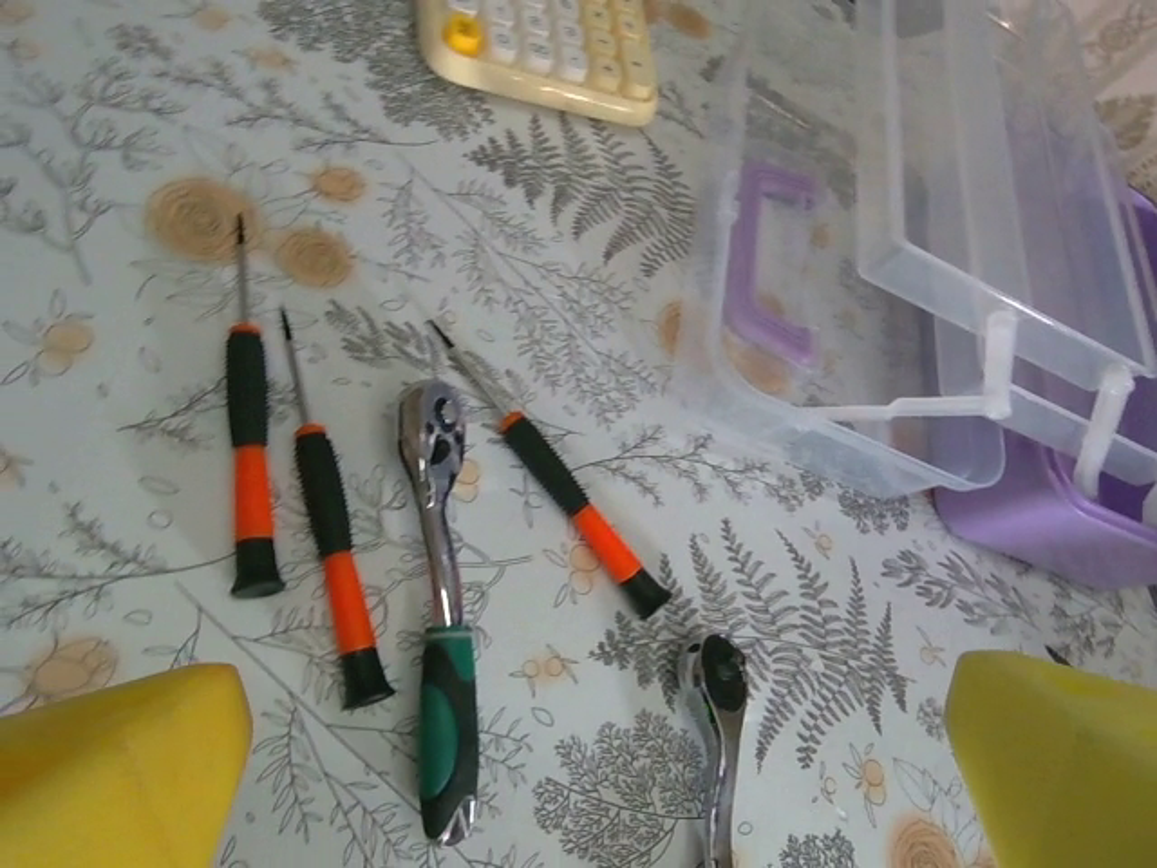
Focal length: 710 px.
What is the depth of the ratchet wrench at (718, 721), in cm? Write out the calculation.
Physical size ≈ 7.1 cm
Endpoints: (707, 635), (732, 829)
Size in the image = √((732 - 707)² + (829 - 635)²) = 196 px
Depth = focal length · physical size / size in the image = 710 · 7.1 / 196 = 25.7 cm
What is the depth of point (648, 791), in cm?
25.4
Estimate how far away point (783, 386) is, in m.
0.360
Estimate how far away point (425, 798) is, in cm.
21.1
